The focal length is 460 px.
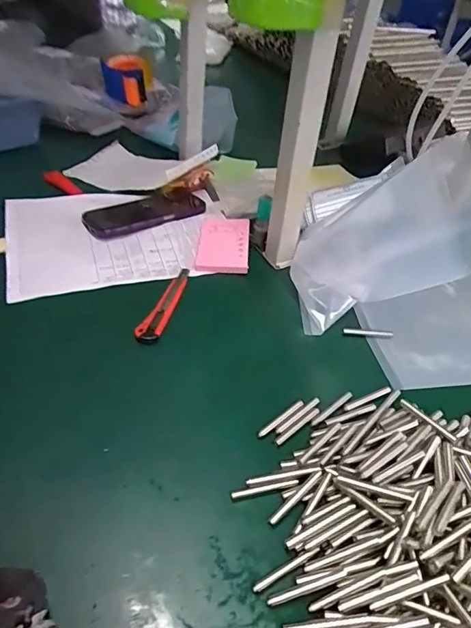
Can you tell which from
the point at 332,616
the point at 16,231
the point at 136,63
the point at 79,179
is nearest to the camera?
the point at 332,616

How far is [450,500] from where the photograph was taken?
0.352 metres

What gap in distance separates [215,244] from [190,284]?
0.077 meters

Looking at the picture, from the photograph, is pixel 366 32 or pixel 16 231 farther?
pixel 366 32

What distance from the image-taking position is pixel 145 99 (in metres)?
1.008

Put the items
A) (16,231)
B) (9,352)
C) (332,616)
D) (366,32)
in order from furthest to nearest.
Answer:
(366,32), (16,231), (9,352), (332,616)

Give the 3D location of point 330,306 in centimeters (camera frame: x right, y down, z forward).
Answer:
(11.2, -0.9, 54.4)

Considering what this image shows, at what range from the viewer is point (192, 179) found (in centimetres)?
71.1

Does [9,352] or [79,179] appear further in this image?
[79,179]

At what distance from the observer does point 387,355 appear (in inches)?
21.27

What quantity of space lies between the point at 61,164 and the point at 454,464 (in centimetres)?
74.5

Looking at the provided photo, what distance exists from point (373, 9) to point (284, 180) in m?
0.511

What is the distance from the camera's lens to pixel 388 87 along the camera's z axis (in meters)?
1.087

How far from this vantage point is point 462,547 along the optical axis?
1.095 ft

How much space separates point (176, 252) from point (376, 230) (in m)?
0.266

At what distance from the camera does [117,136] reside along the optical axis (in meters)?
0.900

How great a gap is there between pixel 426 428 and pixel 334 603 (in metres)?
0.179

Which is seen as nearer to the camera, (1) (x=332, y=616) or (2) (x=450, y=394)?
(1) (x=332, y=616)

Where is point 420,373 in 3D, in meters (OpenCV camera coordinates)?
(0.221, 0.071, 0.549)

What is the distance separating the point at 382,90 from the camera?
1.117m

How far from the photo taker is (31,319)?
1.729 ft

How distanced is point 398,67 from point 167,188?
2.155 feet

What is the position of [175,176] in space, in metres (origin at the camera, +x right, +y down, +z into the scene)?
(-0.090, -0.207, 0.693)
